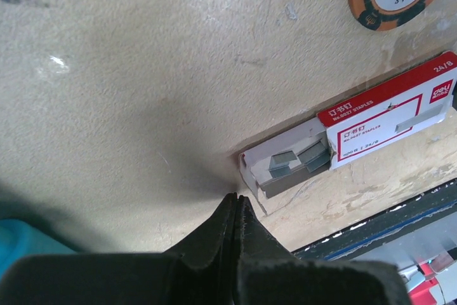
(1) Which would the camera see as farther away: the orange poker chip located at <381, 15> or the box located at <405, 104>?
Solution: the box
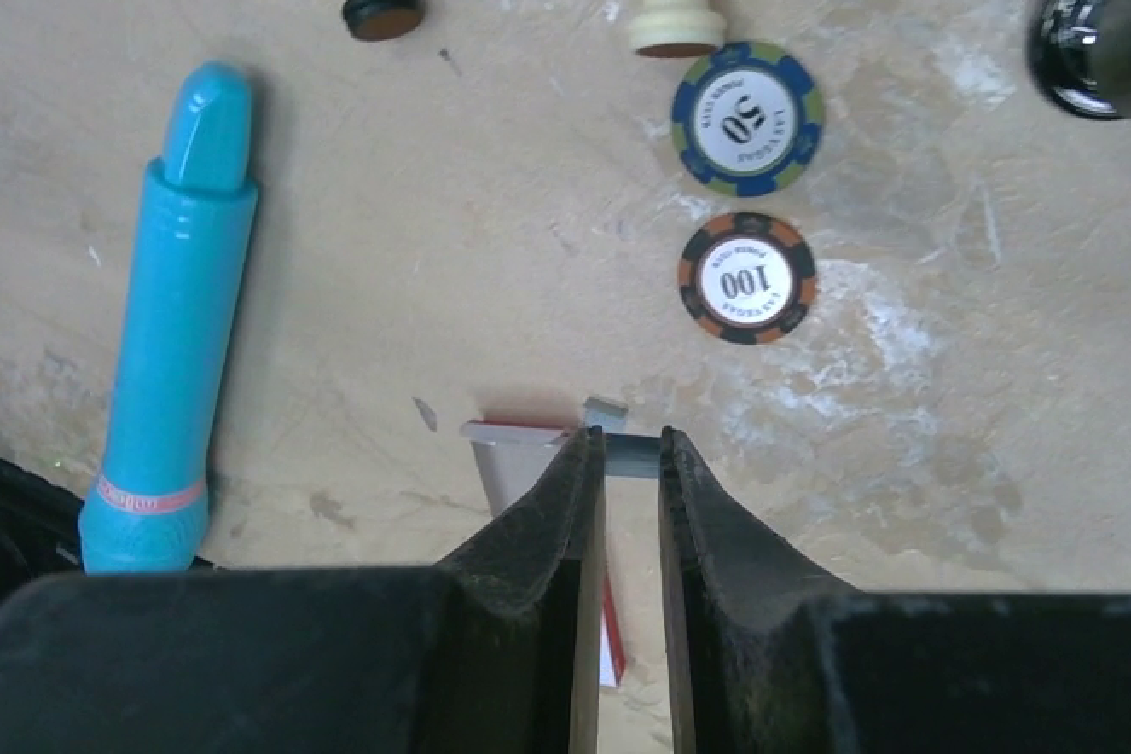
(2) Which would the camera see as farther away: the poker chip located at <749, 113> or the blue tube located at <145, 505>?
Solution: the blue tube
